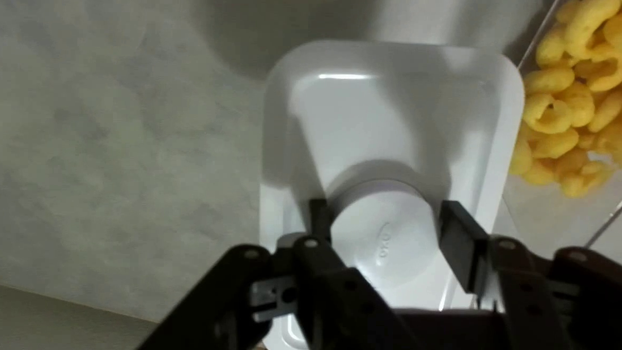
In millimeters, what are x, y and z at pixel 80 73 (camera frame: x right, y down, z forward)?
(-193, -85, 330)

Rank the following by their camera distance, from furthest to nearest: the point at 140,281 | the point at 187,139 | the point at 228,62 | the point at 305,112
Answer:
the point at 140,281 > the point at 187,139 > the point at 228,62 > the point at 305,112

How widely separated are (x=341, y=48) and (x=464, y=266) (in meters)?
0.093

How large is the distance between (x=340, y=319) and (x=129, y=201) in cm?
38.5

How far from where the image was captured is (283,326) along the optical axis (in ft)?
0.600

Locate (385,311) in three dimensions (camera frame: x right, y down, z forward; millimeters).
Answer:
(16, 30, 86)

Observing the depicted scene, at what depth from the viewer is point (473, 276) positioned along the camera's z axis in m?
0.134

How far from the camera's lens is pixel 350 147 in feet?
0.535

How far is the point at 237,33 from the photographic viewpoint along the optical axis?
0.295 m

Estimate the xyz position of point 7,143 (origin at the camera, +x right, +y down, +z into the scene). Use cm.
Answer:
(-29.5, -3.1, 38.3)

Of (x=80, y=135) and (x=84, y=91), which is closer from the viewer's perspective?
(x=84, y=91)

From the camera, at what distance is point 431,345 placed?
0.276ft

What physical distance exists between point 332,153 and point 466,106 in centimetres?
6.0

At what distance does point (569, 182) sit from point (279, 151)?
23.3 centimetres

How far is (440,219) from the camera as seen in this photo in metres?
0.167

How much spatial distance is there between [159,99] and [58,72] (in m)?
0.085

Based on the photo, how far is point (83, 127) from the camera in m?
0.362

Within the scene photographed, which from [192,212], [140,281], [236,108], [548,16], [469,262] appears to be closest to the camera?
[469,262]

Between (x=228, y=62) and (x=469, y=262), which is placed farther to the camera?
(x=228, y=62)

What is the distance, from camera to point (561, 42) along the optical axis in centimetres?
24.6

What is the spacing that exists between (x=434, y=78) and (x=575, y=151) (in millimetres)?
177

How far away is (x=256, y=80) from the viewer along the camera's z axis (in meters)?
0.316

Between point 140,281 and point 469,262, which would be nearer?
point 469,262
